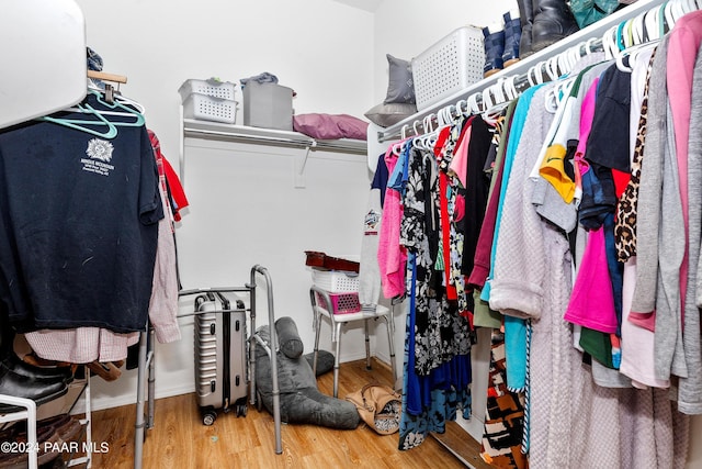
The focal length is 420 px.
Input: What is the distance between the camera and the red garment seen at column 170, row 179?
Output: That's 185 cm.
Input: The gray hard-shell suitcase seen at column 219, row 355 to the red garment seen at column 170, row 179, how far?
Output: Just about 80 cm.
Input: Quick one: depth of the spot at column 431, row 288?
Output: It's roughly 152 cm from the lens.
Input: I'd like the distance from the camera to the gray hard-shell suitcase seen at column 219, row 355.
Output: The gray hard-shell suitcase seen at column 219, row 355 sits about 185 cm away.
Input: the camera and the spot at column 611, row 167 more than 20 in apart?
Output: Yes.
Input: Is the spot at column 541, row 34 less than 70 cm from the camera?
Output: No.
